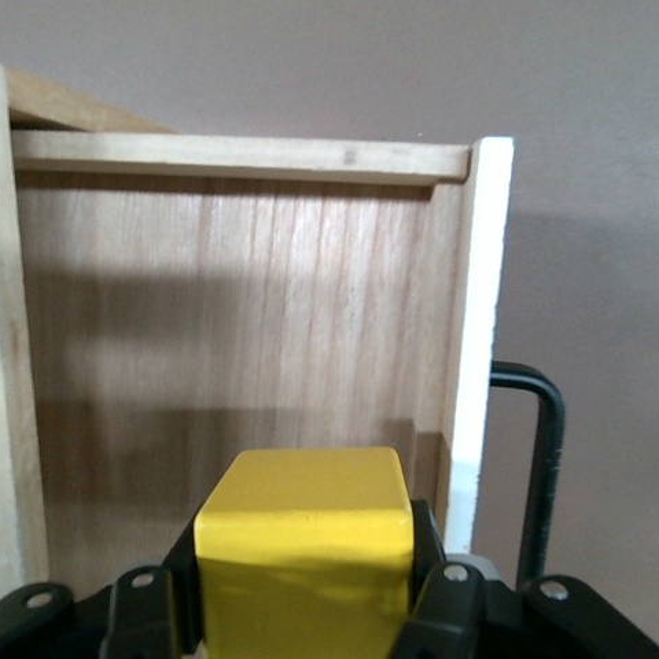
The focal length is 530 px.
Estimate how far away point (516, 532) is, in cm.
36.3
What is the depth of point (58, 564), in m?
0.258
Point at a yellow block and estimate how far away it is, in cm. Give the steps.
Position in the image: (305, 529)
Endpoints: (197, 553), (412, 553)
Size in the image = 412 - 197 = 215 px
Actual size ≈ 5.0 cm
Depth = focal length · actual size / size in the image = 530 · 5.0 / 215 = 12.3 cm
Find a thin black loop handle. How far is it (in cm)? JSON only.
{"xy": [505, 376], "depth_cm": 19.3}
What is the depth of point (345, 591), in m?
0.122
